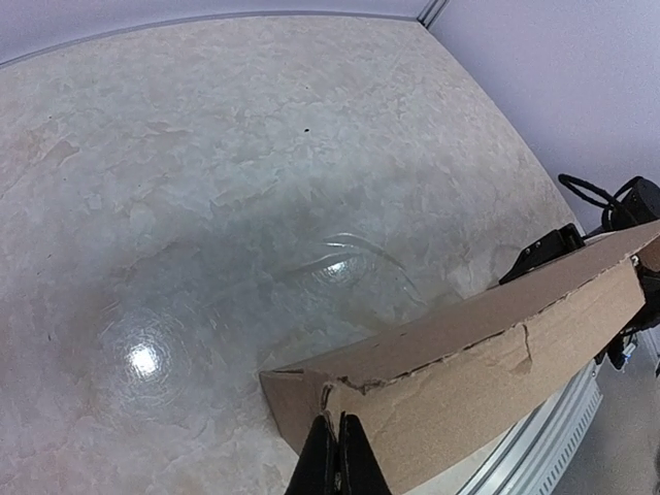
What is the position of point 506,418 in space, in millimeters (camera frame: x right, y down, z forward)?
(83, 81, 146)

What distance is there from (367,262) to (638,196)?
30.9 cm

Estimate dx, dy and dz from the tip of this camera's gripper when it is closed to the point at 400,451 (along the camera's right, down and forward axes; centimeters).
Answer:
(2.7, 3.1, 3.5)

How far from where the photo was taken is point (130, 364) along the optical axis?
0.25 meters

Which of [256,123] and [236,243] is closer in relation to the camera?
[236,243]

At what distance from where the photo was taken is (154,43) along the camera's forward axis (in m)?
0.40

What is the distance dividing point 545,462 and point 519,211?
0.39m

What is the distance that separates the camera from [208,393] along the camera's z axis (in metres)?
0.27

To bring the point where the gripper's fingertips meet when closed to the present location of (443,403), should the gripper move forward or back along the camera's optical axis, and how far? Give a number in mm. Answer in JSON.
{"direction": "forward", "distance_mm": 47}

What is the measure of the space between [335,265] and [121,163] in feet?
0.80

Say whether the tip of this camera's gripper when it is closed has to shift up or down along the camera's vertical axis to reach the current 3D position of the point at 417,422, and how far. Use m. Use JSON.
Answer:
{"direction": "down", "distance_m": 0.021}

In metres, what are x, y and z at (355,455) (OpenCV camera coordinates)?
(0.005, 0.045, 0.071)

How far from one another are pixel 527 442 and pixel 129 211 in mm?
513

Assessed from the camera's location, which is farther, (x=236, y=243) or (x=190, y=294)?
(x=236, y=243)

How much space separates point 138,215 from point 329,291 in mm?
198

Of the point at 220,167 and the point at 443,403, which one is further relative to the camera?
the point at 220,167

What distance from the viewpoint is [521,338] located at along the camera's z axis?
161 millimetres

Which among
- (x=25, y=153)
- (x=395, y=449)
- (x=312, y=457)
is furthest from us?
(x=25, y=153)

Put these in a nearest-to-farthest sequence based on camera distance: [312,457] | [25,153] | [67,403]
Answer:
[312,457] → [67,403] → [25,153]

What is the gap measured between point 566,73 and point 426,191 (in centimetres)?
48.5

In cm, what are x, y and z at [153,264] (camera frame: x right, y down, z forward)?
(-15.7, 1.4, 29.6)

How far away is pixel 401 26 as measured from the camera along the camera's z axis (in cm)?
68.7

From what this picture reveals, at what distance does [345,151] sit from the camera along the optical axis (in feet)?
1.45

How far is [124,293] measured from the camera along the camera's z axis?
10.83 inches

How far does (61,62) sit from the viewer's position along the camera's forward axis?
0.33 metres

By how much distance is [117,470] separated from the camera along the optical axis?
212 mm

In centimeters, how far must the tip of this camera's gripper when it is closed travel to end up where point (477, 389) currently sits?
8.5
